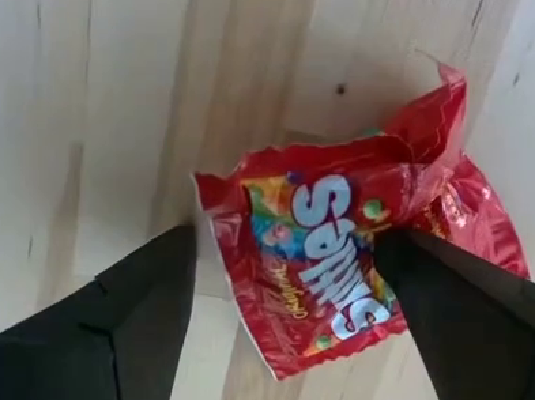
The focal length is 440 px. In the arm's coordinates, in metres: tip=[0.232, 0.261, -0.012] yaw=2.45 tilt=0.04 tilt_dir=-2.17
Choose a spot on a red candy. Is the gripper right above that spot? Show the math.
Red candy: at (334, 257)
Where the gripper would land: (306, 249)
Error right in the picture ~ 0.004 m
Error up in the picture ~ 0.006 m
Picture right, in the arm's axes = (cos(yaw), sin(yaw)) = (cos(2.45), sin(2.45)) = (-0.770, 0.638)
Picture up, in the arm's axes = (-sin(yaw), cos(yaw)) = (-0.638, -0.770)
Move = error right * picture right + error up * picture up = 0.004 * (-0.770, 0.638) + 0.006 * (-0.638, -0.770) = (-0.007, -0.002) m
Goal = tip + move = (0.232, 0.261) + (-0.007, -0.002) = (0.225, 0.259) m
Length of the move = sqrt((-0.007)**2 + (-0.002)**2) = 0.007 m
Lined up (within 0.02 m)? 0.007 < 0.02, so yes
